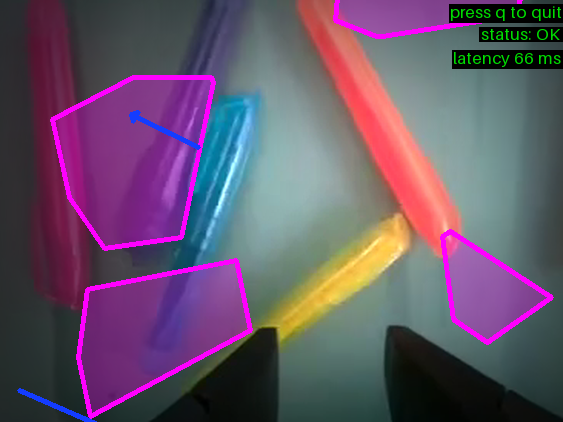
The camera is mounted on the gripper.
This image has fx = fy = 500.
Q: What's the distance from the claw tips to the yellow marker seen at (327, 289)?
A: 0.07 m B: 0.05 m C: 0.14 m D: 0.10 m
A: B
